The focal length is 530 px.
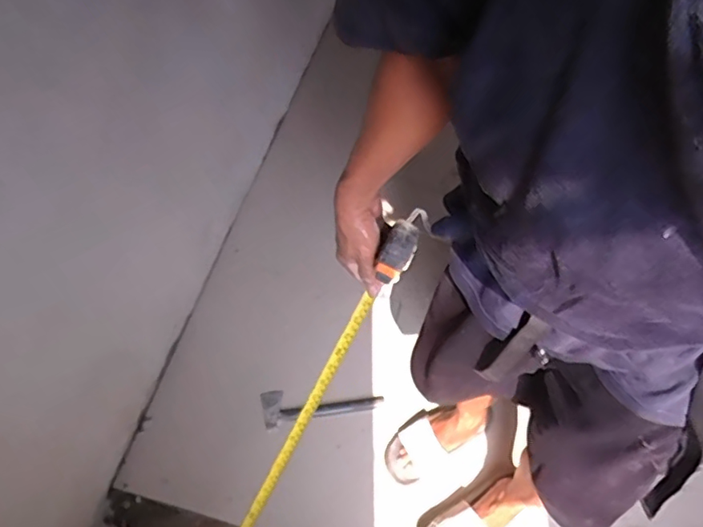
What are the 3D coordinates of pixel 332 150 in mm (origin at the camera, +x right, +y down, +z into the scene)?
(-58, -339, 1605)

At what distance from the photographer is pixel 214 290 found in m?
1.389

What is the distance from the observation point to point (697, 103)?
0.194 meters

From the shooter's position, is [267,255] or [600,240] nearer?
[600,240]

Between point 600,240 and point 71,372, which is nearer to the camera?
point 600,240

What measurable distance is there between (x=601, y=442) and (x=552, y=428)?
0.212 feet

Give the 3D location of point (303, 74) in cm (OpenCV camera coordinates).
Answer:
(-15.8, -61.9, 174.7)

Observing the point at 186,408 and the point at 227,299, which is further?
the point at 227,299

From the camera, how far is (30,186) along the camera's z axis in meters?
0.922

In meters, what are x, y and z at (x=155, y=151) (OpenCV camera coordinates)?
(-0.435, -0.248, 1.181)

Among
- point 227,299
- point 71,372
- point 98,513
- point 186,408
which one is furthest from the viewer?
point 227,299

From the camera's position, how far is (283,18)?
1577mm

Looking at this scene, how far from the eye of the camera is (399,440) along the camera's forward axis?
45.87 inches

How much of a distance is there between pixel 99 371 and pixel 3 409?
256mm

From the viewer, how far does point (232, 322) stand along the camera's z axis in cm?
135.4

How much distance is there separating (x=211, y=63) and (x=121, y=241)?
47.2 centimetres

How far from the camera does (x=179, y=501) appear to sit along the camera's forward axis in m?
1.141

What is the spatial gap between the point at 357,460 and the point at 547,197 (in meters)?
1.011

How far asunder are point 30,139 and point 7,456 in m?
0.510

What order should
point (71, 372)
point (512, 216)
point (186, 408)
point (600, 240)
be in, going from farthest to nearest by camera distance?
point (186, 408) > point (71, 372) > point (512, 216) > point (600, 240)

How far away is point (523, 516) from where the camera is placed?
1.069m

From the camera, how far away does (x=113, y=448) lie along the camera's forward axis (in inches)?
45.00

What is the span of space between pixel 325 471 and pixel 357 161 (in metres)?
0.845
